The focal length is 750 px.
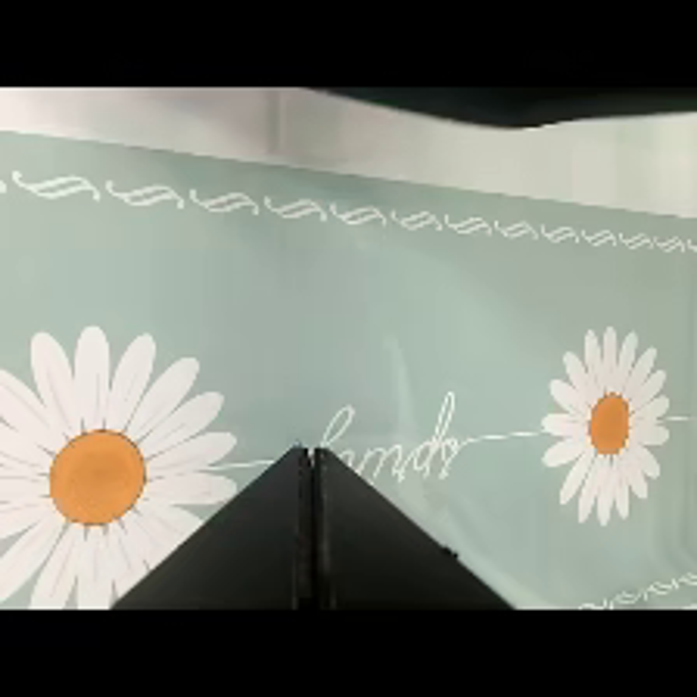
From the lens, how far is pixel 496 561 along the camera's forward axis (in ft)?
1.363

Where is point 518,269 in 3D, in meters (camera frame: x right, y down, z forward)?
(0.108, -0.051, 0.416)

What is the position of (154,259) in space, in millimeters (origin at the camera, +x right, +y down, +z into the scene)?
(-70, -42, 307)

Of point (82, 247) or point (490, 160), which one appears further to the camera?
point (490, 160)

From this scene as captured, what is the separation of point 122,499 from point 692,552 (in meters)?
0.405

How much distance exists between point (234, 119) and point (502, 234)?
0.165 meters

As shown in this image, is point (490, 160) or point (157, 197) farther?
point (490, 160)

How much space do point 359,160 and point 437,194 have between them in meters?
0.050

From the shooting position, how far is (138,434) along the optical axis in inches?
12.01

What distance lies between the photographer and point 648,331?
47.8 centimetres

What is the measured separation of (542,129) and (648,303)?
0.138 meters

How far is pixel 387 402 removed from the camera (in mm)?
371

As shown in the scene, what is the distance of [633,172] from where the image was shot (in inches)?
18.29

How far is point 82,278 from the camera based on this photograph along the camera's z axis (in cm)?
29.2

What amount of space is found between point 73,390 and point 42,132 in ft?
0.324

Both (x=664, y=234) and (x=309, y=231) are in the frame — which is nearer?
(x=309, y=231)

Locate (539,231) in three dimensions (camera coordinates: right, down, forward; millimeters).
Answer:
(122, -73, 424)

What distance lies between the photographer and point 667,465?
0.496 m

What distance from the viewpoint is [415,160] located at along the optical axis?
376 millimetres

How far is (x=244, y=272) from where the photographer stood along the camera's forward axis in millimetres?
328

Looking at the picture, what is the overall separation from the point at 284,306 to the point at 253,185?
55 millimetres
